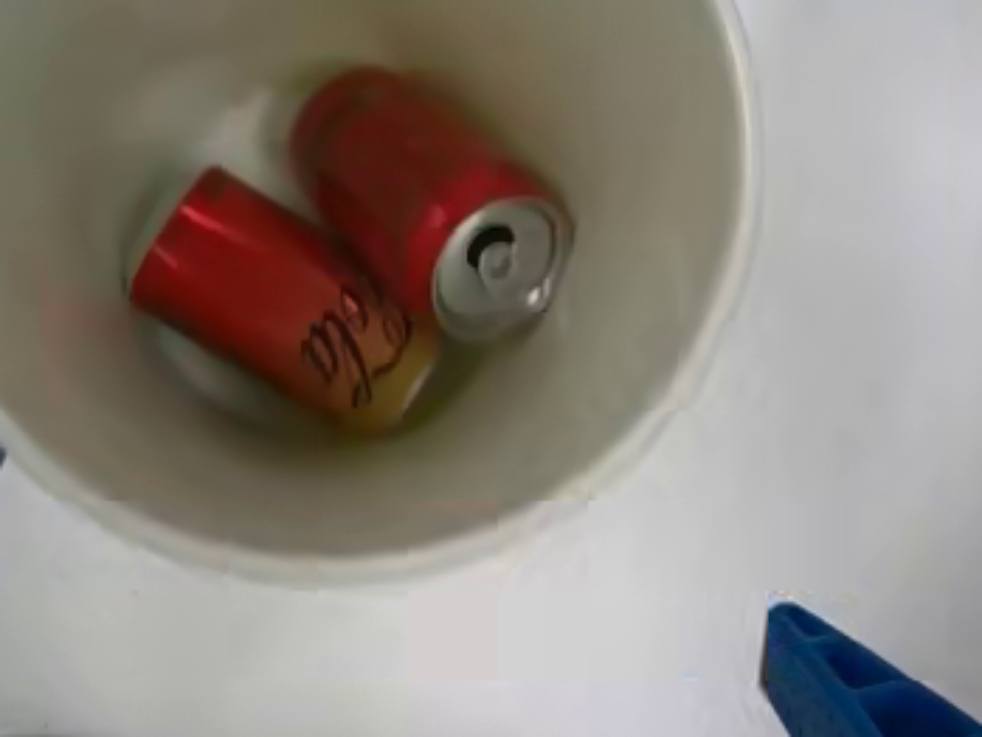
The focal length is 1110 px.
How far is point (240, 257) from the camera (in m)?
0.43
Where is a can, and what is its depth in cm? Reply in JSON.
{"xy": [417, 192], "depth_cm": 38.2}
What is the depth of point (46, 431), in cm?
26.6
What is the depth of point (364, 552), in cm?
25.9
